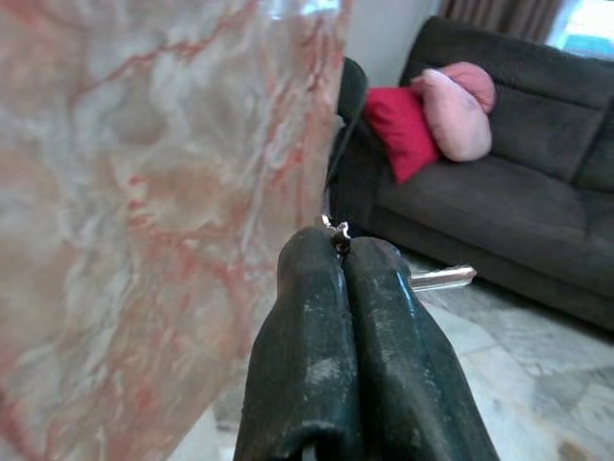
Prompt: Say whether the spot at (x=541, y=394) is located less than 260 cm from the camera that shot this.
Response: yes

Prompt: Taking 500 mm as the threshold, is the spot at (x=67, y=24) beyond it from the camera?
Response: no

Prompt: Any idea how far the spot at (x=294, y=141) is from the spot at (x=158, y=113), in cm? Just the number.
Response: 32.8

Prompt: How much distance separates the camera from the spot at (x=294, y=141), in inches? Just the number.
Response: 25.9

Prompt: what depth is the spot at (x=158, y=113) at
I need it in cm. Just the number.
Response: 35.3

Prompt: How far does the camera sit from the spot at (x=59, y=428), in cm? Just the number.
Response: 35.3

